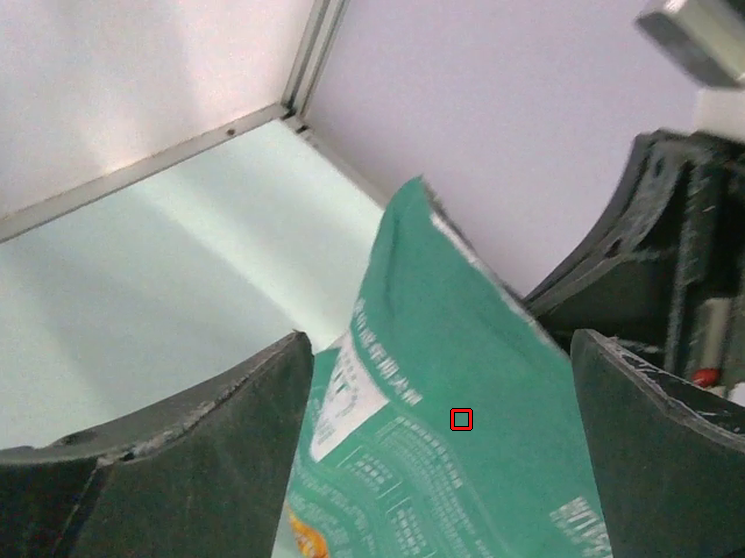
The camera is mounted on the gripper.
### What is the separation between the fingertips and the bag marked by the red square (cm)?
Around 8.8 centimeters

